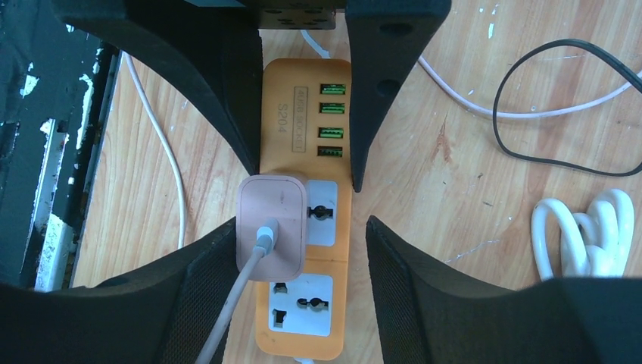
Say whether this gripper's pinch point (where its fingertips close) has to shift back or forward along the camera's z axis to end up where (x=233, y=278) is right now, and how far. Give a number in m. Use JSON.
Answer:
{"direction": "back", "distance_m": 0.026}

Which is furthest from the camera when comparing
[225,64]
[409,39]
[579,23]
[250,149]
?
[579,23]

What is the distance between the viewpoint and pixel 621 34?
7.68 inches

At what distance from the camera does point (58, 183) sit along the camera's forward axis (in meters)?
0.200

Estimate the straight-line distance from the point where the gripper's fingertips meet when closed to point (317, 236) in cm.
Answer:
2.0

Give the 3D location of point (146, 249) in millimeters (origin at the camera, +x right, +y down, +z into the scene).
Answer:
(-108, 43, 203)

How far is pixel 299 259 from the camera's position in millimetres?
125

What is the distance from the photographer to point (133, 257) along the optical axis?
20.4 centimetres

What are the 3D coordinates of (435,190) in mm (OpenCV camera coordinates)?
(73, 7, 202)

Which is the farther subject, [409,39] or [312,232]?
[312,232]

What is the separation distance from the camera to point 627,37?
195 mm

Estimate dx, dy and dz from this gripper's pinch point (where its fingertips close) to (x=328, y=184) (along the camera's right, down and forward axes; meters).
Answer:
(0.011, -0.017, 0.016)

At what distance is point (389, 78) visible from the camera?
0.100 m

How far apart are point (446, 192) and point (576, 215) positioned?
7.5 centimetres

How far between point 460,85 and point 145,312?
0.199 metres

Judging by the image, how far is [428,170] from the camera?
0.201m

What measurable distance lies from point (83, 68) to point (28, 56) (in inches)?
1.28

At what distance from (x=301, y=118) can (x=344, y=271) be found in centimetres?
8.1

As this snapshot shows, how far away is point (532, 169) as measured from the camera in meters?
0.201

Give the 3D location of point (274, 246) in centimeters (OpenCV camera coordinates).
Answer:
(-1.7, 2.5, 12.4)

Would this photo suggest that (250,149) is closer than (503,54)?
Yes

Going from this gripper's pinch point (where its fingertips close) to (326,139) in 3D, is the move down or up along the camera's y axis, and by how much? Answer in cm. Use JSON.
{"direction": "up", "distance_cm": 4.0}

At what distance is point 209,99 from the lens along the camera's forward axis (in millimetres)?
121

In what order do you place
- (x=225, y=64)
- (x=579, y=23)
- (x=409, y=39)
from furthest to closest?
(x=579, y=23), (x=225, y=64), (x=409, y=39)

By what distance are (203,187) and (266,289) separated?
2.95 inches

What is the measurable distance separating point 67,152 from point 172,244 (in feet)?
0.282

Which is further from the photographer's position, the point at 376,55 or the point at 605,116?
the point at 605,116
